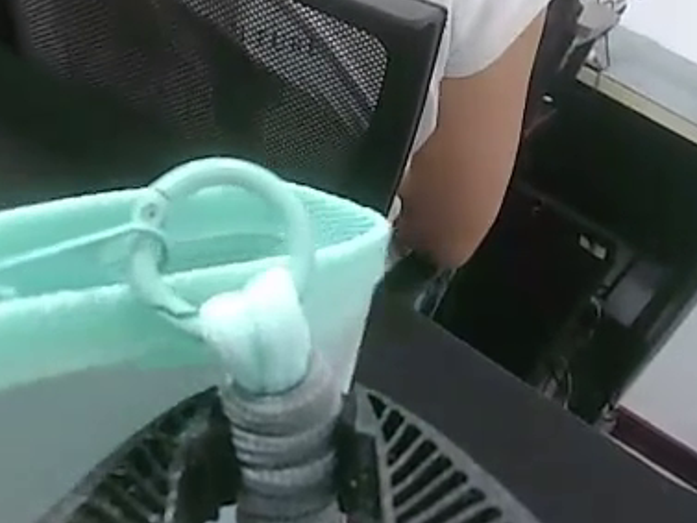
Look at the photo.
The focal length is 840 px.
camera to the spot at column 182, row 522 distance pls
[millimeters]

roughly 98 millimetres

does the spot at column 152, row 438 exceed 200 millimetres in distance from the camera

no

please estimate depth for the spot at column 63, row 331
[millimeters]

roughly 127 millimetres

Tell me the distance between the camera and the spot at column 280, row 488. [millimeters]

roughly 121 millimetres

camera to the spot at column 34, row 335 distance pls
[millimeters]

roughly 125 millimetres

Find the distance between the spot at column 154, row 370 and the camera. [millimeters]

roughly 137 millimetres

